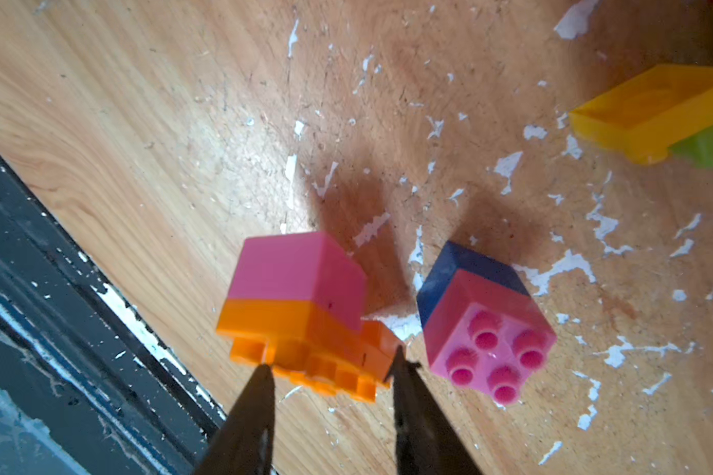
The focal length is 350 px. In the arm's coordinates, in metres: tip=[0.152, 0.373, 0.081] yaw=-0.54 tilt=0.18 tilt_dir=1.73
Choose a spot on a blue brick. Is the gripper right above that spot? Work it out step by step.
Blue brick: pixel (471, 263)
Where the gripper would land: (353, 257)
Gap right in the image ~ 0.047 m
Gap up in the image ~ 0.009 m
Image right, in the arm's axes = (cos(yaw), sin(yaw)) = (cos(-0.54), sin(-0.54)) = (0.858, -0.514)
Image up, in the arm's axes = (-sin(yaw), cos(yaw)) = (0.514, 0.858)
Move = gap right * image right + gap up * image up = 0.047 * (0.858, -0.514) + 0.009 * (0.514, 0.858) = (0.045, -0.016) m
New position = tip + move = (0.152, 0.373) + (0.045, -0.016) = (0.197, 0.357) m
Distance to move = sqrt(0.045**2 + (-0.016)**2) = 0.048 m
Lined up (within 0.02 m)? 0.048 >= 0.02, so no
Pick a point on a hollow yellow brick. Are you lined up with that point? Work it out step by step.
Hollow yellow brick: pixel (661, 112)
Where the gripper would land: (353, 257)
Gap right in the image ~ 0.087 m
Gap up in the image ~ 0.066 m
Image right, in the arm's axes = (cos(yaw), sin(yaw)) = (cos(-0.54), sin(-0.54)) = (0.858, -0.514)
Image up, in the arm's axes = (-sin(yaw), cos(yaw)) = (0.514, 0.858)
Move = gap right * image right + gap up * image up = 0.087 * (0.858, -0.514) + 0.066 * (0.514, 0.858) = (0.109, 0.012) m
New position = tip + move = (0.152, 0.373) + (0.109, 0.012) = (0.261, 0.385) m
Distance to move = sqrt(0.109**2 + 0.012**2) = 0.110 m
Lined up (within 0.02 m)? 0.110 >= 0.02, so no
